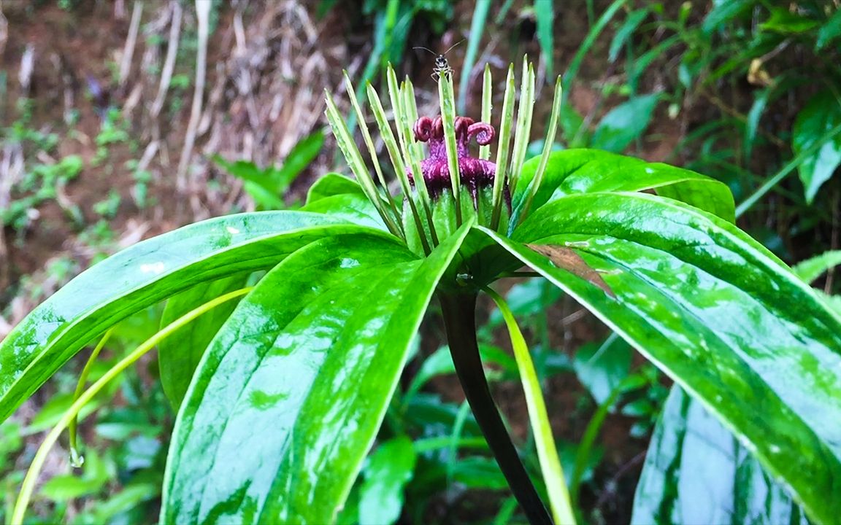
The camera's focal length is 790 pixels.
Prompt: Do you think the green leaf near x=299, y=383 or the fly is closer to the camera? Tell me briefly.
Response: The green leaf, it seems.

